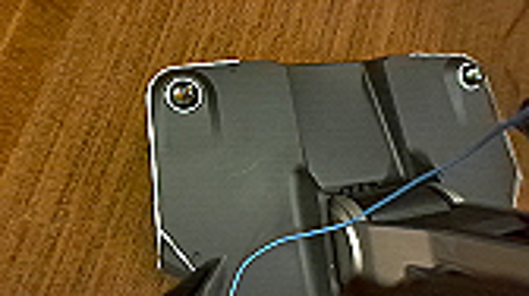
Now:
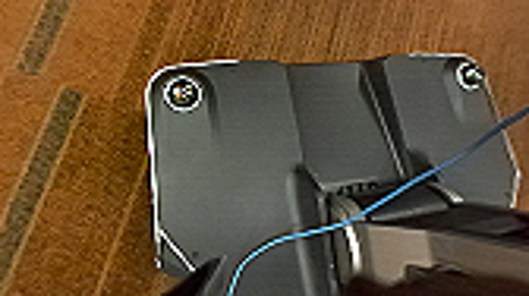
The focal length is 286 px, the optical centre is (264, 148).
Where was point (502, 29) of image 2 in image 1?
[501, 23]
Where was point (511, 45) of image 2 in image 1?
[511, 38]
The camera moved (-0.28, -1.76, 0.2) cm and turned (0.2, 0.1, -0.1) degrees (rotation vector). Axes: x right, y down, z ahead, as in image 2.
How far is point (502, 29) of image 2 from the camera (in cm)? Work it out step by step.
Same point in image 1: (501, 23)
Lens distortion: small
Without the rotation = (501, 23) rotated by (-0.2, -0.1, 0.1) degrees = (500, 25)
Shift in y = 25 - 29 = -4 px, too small to triangulate
Depth by eye ~ 98.5 cm
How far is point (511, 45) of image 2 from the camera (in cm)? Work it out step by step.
Same point in image 1: (511, 38)
Lens distortion: small
Without the rotation = (511, 38) rotated by (-0.2, -0.1, 0.1) degrees = (510, 40)
Shift in y = 40 - 45 = -5 px, too small to triangulate
Depth by eye ~ 98.9 cm
